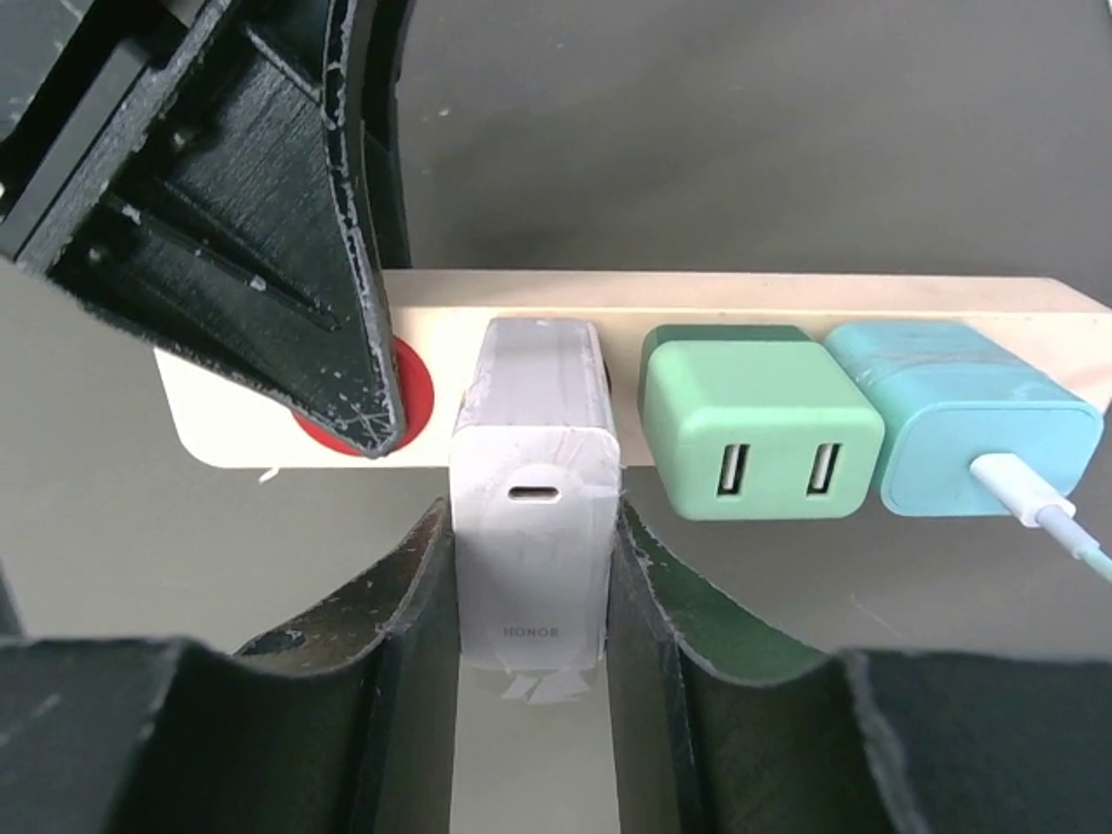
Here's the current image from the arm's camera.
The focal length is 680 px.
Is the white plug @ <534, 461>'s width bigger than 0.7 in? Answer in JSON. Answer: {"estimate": true}
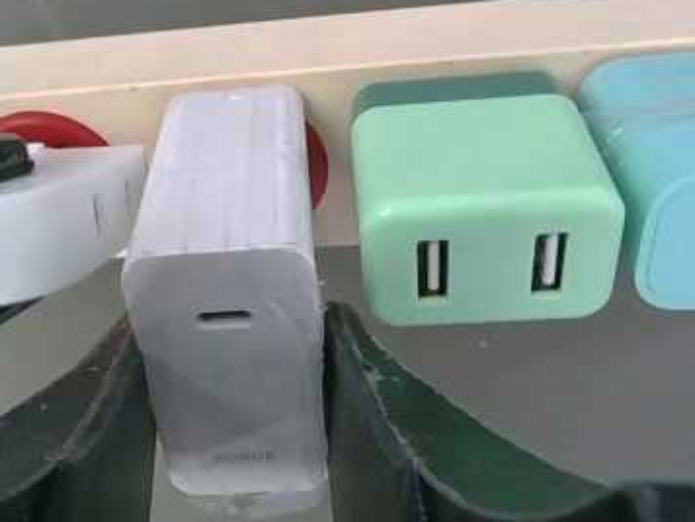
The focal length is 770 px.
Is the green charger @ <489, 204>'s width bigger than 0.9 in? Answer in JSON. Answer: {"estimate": true}
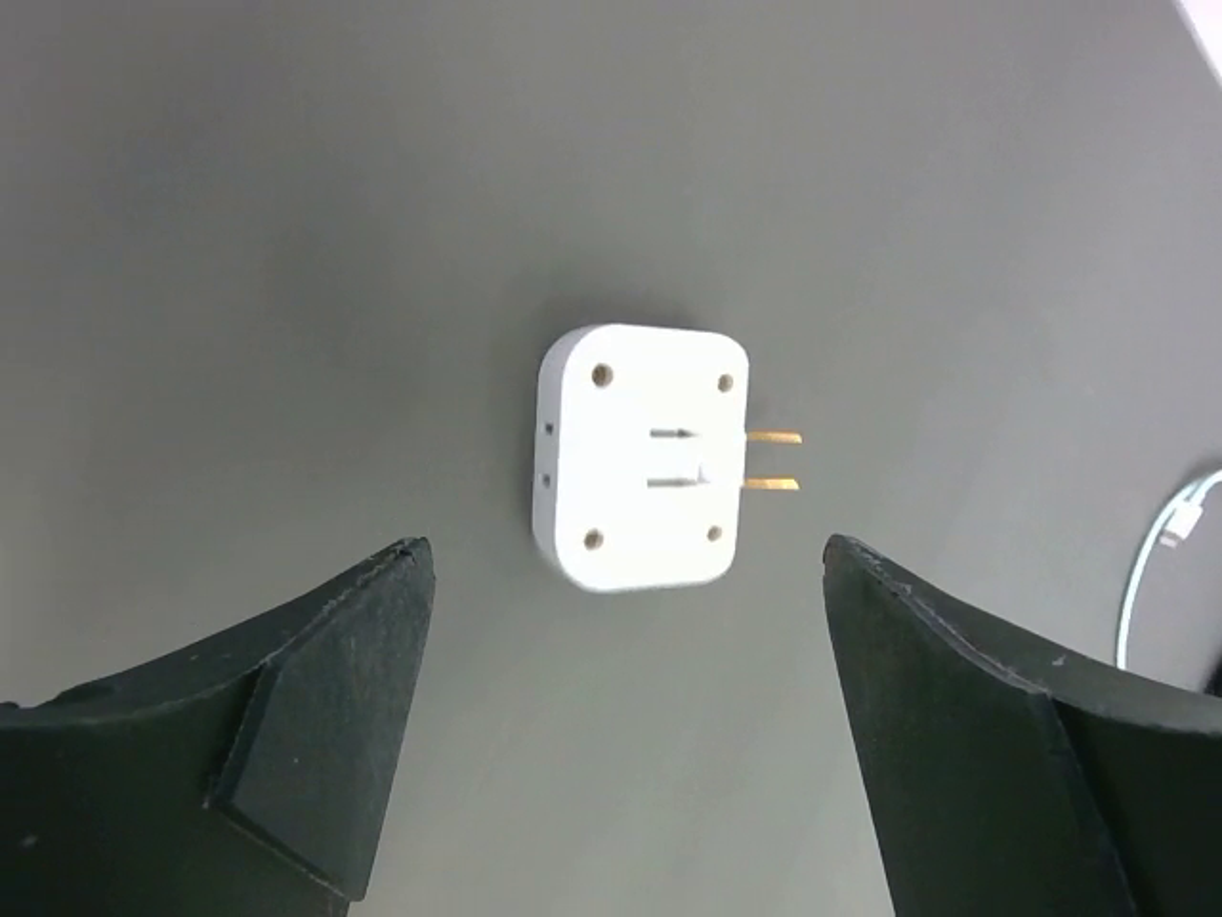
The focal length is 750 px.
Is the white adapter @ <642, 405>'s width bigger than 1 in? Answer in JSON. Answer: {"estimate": true}
